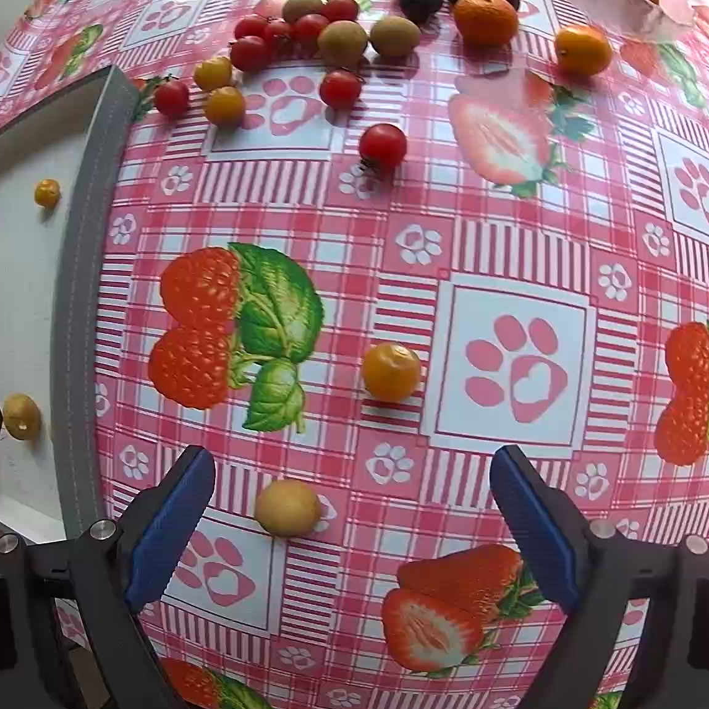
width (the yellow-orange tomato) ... 2.3 centimetres.
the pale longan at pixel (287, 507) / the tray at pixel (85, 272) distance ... 15.8 centimetres.
